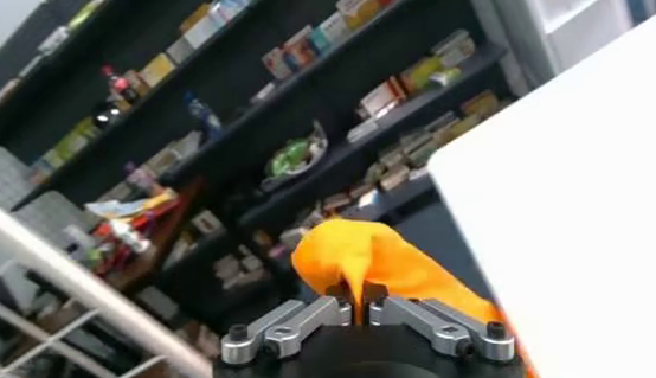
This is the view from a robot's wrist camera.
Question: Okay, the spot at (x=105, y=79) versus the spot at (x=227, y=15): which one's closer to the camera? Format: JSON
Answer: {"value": "spot at (x=227, y=15)"}

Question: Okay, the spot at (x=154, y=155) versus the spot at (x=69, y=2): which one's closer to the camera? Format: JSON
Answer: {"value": "spot at (x=69, y=2)"}

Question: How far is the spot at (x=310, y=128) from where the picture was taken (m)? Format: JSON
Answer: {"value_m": 1.90}

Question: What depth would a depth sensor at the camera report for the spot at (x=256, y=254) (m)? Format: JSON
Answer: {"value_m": 1.81}

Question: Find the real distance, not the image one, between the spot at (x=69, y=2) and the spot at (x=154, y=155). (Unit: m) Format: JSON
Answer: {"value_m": 0.71}

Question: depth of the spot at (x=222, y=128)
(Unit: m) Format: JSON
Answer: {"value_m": 1.73}

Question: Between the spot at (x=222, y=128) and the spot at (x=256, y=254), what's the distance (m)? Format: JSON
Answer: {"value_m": 0.59}

